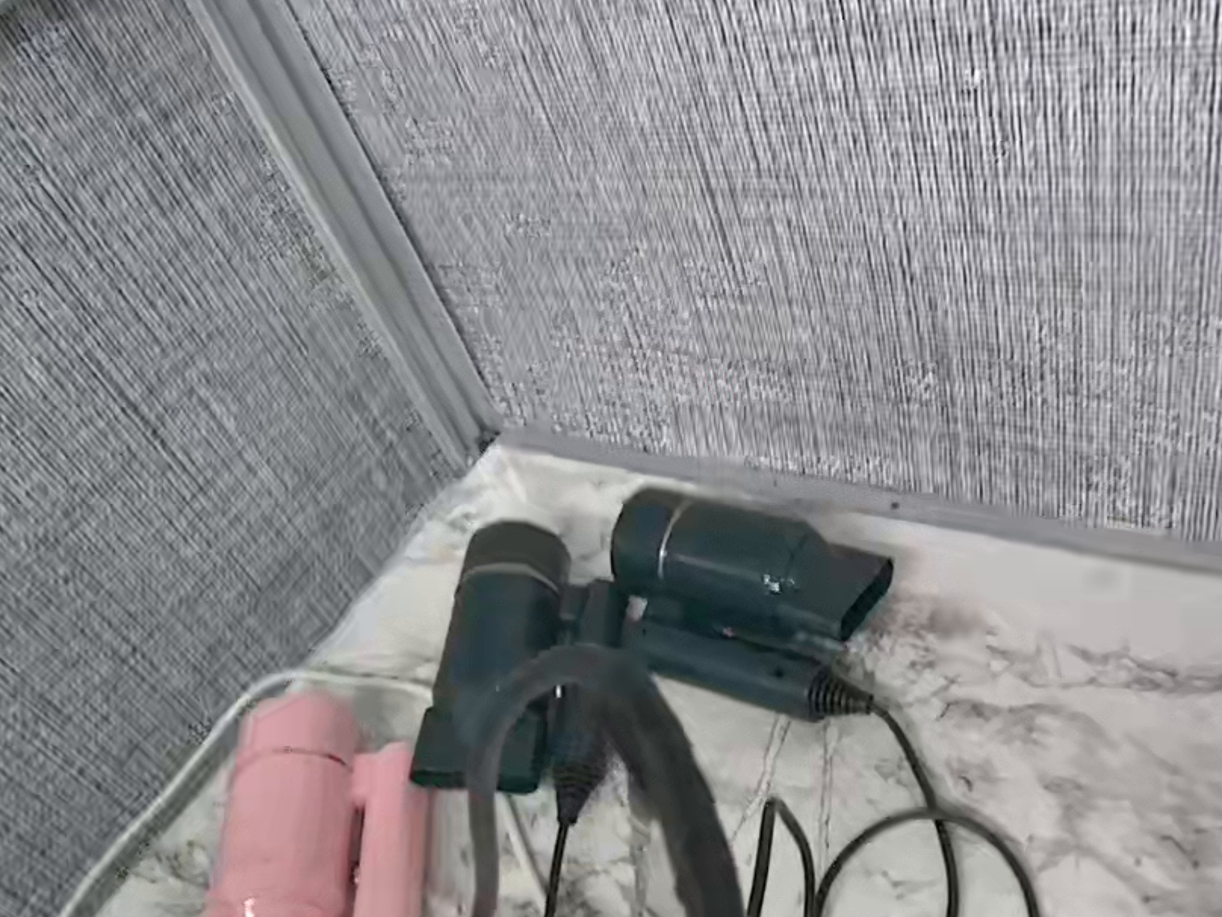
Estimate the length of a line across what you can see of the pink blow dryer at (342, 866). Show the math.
True size ≈ 10.2 cm
Edges: (220, 841), (420, 883)
Apparent size = √((420 - 220)² + (883 - 841)²) = 204 px
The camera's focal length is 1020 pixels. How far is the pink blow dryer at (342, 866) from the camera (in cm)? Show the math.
Distance from the camera = focal length · true size / apparent size = 1020 · 10.2 / 204 = 51.0 cm
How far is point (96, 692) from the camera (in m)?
0.661
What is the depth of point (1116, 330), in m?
0.538
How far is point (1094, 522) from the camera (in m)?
0.622
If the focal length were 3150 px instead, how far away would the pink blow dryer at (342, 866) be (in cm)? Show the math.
Distance from the camera = focal length · true size / apparent size = 3150 · 10.2 / 204 = 157.5 cm
